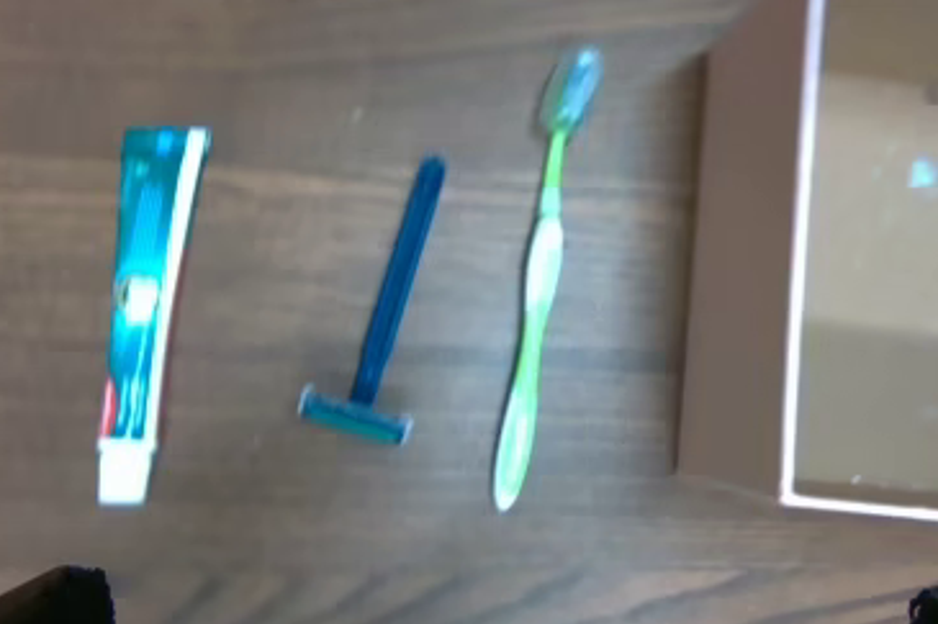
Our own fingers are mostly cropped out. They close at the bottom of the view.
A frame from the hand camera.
Operator: Please report the distance between the lens and the toothpaste tube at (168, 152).
(A) 32.6 cm
(B) 21.6 cm
Robot: (A)
Operator: In the left-right direction, how far is the toothpaste tube from the fingers?
(A) left by 13.1 cm
(B) right by 13.1 cm
Robot: (A)
